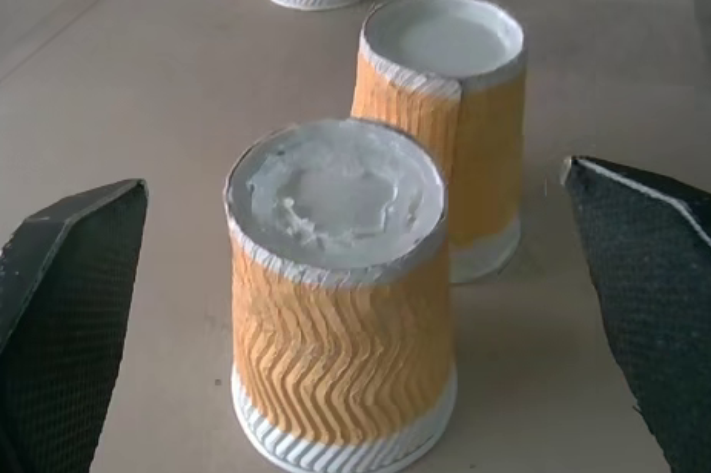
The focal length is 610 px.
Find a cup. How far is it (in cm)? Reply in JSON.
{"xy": [340, 300], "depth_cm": 13.8}
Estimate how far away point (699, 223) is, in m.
0.071
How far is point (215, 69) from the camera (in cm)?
34.4
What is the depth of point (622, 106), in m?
0.292
